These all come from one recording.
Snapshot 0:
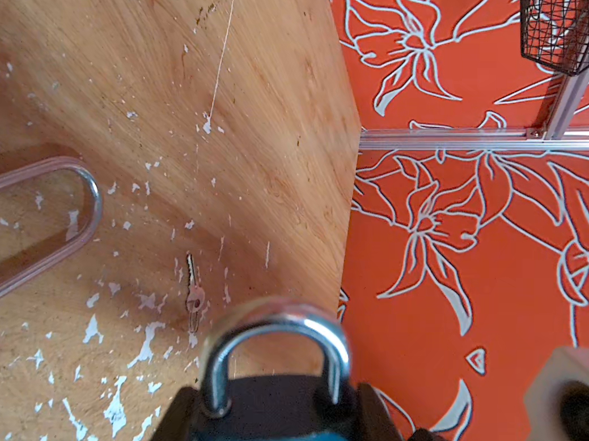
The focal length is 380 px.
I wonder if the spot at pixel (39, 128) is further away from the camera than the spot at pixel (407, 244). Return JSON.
{"answer": false}

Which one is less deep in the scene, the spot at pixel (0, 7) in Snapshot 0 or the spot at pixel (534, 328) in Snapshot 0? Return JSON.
{"answer": "spot at pixel (0, 7) in Snapshot 0"}

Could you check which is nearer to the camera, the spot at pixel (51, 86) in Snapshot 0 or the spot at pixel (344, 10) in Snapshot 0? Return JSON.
{"answer": "spot at pixel (51, 86) in Snapshot 0"}

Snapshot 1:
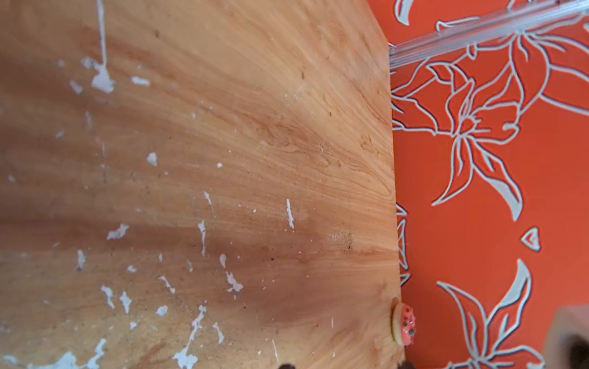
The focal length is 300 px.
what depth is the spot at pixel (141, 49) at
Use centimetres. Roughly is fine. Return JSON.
{"answer_cm": 21}

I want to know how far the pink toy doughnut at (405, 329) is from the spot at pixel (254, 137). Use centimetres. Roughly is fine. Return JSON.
{"answer_cm": 42}

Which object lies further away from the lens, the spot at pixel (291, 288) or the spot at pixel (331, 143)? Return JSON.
{"answer": "spot at pixel (331, 143)"}

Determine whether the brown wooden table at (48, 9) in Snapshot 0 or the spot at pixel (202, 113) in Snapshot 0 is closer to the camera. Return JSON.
{"answer": "brown wooden table at (48, 9) in Snapshot 0"}

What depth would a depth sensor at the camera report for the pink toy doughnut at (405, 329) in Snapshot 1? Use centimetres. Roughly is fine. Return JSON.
{"answer_cm": 49}

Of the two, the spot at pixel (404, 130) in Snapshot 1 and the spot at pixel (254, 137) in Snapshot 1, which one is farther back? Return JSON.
{"answer": "spot at pixel (404, 130) in Snapshot 1"}

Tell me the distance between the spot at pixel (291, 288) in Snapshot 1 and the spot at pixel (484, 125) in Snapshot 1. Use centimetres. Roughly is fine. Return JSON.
{"answer_cm": 57}

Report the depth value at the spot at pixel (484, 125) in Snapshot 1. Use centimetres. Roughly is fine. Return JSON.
{"answer_cm": 61}

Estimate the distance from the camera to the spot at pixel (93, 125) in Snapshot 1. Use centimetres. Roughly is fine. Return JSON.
{"answer_cm": 18}

